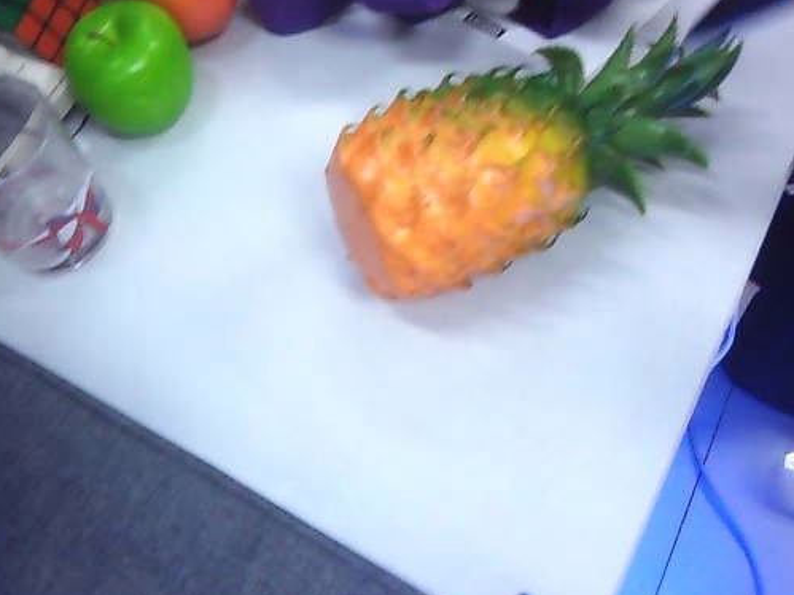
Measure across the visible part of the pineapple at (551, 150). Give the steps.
True span ≈ 20.3 cm
Edges: (337, 222), (699, 101)
Apparent span = √((699 − 337)² + (222 − 101)²) = 382 px
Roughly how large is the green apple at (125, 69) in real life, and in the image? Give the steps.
True span ≈ 7.5 cm
Edges: (70, 83), (188, 54)
Apparent span = √((188 − 70)² + (83 − 54)²) = 122 px
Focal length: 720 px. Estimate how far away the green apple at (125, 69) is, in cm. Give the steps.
Distance = focal length × true span / apparent span = 720 × 7.5 / 122 = 44.3 cm
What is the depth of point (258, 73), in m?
0.503
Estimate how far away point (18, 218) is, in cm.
39.8
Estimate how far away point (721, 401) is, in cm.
106.5
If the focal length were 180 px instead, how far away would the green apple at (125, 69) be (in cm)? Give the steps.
Distance = focal length × true span / apparent span = 180 × 7.5 / 122 = 11.1 cm
